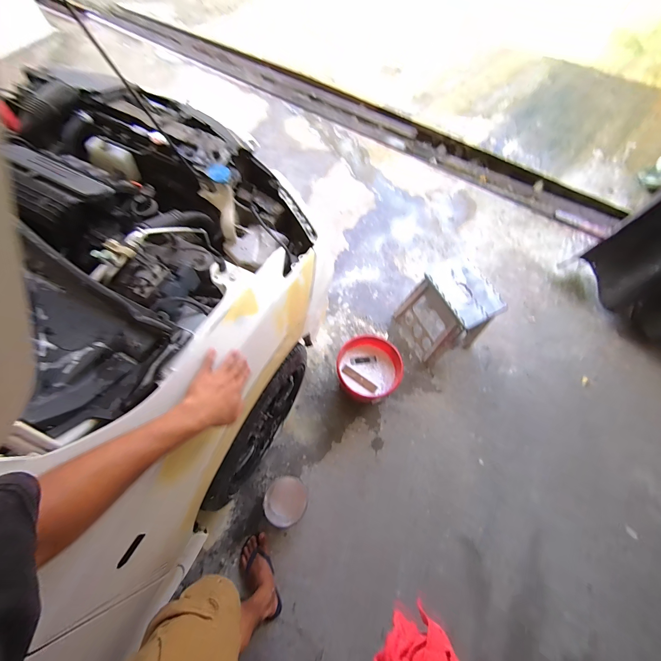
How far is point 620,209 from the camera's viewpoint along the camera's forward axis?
1.90 meters

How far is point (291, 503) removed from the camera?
114.8 centimetres

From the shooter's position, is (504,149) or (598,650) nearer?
(598,650)

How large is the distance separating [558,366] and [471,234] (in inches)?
35.74

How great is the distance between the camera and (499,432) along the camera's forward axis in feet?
4.76

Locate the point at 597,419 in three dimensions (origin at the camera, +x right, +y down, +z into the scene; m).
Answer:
(1.332, 0.445, 1.527)

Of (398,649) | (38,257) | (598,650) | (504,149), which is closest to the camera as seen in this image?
(398,649)

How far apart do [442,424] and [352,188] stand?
1543 mm

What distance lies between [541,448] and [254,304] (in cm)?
150.8

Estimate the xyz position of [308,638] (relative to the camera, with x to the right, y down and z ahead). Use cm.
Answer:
(-8.0, 112.3, 111.3)

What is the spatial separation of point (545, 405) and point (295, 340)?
1.36 meters

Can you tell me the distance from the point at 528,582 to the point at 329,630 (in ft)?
2.64

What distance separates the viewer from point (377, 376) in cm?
130.9

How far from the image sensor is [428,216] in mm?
1928

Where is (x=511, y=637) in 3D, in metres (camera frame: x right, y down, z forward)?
(0.656, 1.115, 1.110)

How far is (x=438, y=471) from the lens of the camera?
1328mm

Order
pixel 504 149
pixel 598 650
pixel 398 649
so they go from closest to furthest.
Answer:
pixel 398 649 < pixel 598 650 < pixel 504 149

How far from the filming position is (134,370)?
545 mm

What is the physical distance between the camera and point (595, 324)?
1697mm

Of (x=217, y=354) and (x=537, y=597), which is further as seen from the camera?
(x=537, y=597)

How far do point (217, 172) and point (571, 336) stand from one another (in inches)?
70.69

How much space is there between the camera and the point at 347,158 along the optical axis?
212.7 centimetres

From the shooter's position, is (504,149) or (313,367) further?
(504,149)
